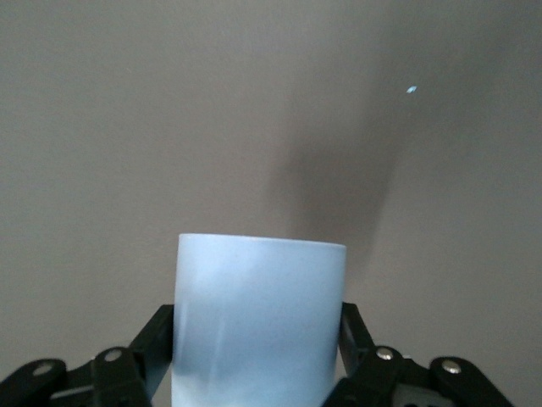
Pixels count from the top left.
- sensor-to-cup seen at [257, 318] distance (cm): 11.0
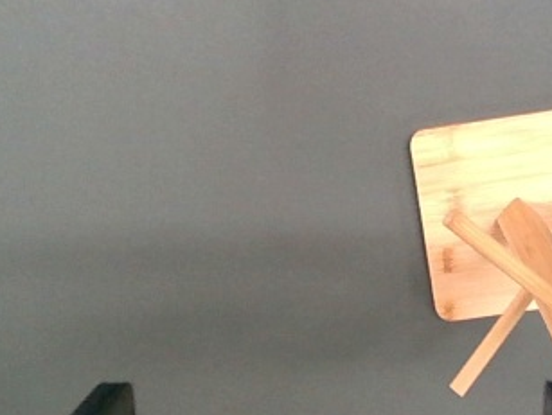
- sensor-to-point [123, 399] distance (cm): 15.5
